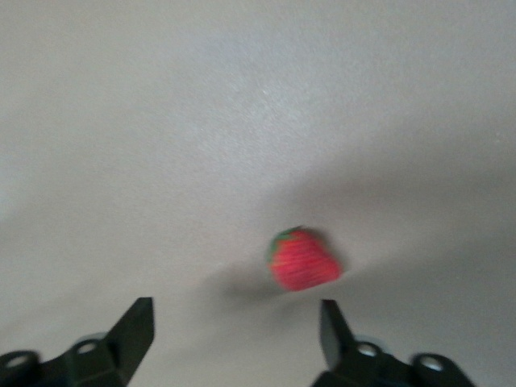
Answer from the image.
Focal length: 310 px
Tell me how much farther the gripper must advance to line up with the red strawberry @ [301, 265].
0.014 meters
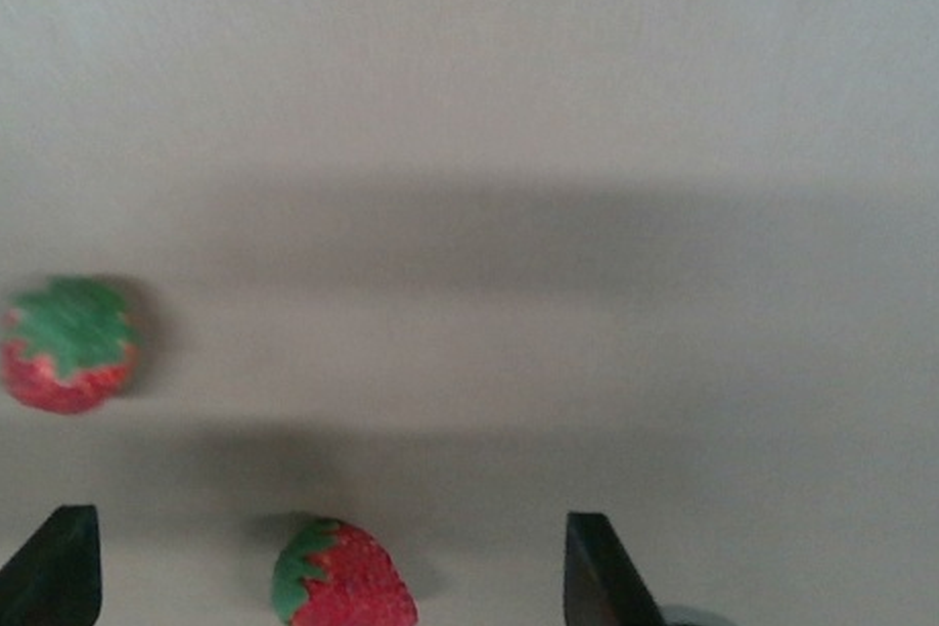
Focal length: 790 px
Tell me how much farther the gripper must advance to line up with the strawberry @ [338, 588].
0.042 meters
